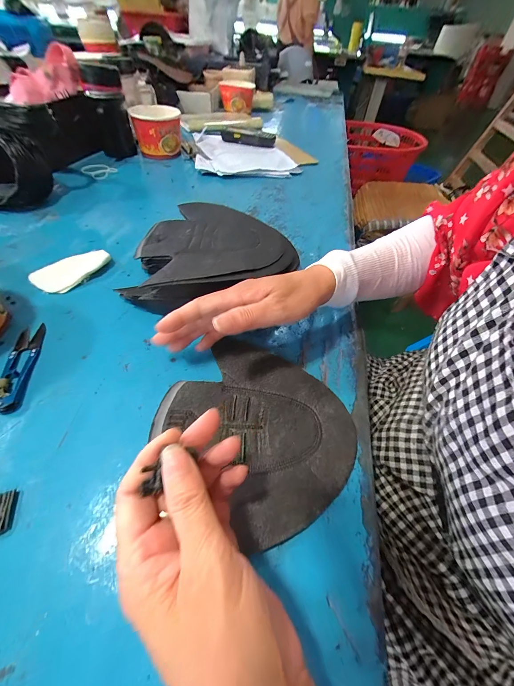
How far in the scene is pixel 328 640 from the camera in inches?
6.49

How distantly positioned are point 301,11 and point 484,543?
2.455 meters

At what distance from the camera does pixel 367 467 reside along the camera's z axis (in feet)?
0.761

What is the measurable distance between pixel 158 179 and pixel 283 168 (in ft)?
0.931

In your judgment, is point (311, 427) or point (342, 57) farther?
point (342, 57)

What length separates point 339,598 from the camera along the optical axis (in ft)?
0.581

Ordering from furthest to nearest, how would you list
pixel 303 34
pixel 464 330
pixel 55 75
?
pixel 303 34, pixel 55 75, pixel 464 330

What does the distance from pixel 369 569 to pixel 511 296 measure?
0.668 feet

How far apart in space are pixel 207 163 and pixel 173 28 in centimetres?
95.5

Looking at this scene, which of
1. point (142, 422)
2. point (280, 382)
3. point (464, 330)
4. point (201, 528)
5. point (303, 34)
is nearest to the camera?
point (201, 528)

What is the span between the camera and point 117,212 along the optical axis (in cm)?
47.1

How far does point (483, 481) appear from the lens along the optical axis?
0.156m

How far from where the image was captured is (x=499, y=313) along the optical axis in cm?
17.5

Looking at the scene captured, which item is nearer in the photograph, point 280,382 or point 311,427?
point 311,427

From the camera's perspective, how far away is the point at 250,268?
29.4 centimetres

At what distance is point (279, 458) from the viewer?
8.97 inches

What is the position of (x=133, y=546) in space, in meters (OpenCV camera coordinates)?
(-0.060, 0.100, 0.132)

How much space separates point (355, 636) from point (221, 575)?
12.2 cm

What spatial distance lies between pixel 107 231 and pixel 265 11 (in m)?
2.501

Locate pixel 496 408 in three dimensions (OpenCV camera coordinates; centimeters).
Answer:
(12.7, 3.5, 14.4)

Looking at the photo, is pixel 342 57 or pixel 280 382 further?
pixel 342 57

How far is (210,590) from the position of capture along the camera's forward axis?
0.111 m

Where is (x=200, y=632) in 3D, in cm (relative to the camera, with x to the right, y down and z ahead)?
(-2.2, 11.4, 10.6)
